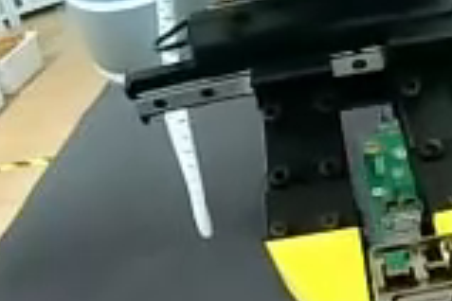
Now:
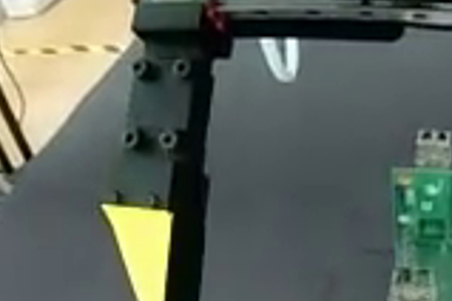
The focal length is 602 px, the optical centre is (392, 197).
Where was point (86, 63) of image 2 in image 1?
[29, 177]
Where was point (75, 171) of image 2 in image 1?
[39, 260]
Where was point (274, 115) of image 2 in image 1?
[229, 162]
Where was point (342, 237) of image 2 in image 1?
hidden
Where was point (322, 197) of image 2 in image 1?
hidden
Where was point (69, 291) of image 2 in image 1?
out of view
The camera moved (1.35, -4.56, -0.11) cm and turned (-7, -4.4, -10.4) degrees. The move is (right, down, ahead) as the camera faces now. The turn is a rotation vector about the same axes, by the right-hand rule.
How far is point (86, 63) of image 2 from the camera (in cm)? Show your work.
In image 1: (29, 177)
Lens distortion: too large to triangulate
Depth ≈ 217.3 cm
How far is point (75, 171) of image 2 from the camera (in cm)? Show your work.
In image 1: (39, 260)
Lens distortion: too large to triangulate
Depth ≈ 49.8 cm
